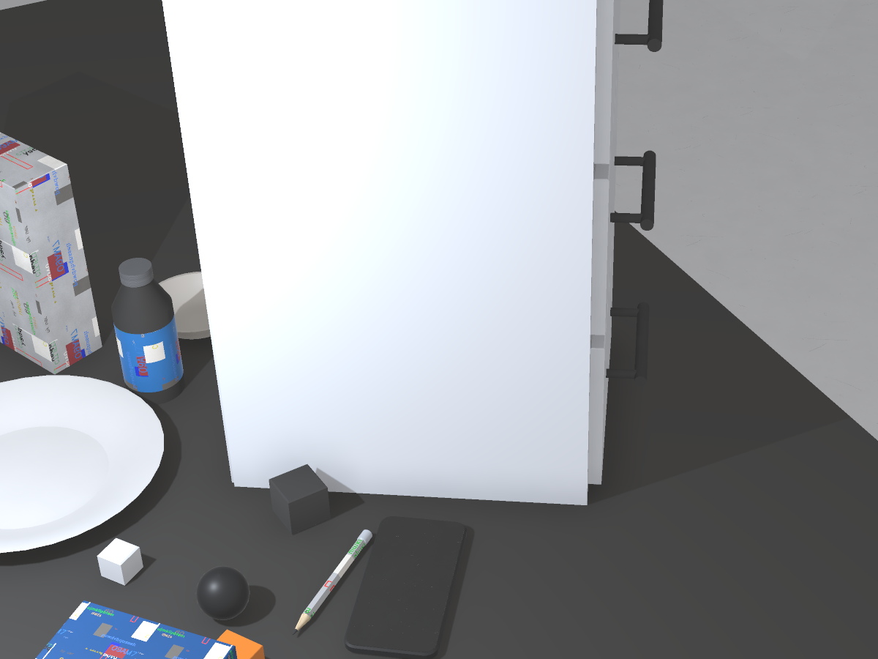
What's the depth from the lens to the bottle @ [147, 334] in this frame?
1.50 m
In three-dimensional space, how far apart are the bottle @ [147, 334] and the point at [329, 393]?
0.23 m
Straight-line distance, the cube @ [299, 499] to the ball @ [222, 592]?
0.12 m
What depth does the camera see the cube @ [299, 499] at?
1.37 m
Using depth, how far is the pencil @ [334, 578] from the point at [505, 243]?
0.31 m
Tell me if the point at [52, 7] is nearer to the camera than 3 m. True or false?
true
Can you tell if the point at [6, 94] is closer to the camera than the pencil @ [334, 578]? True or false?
false
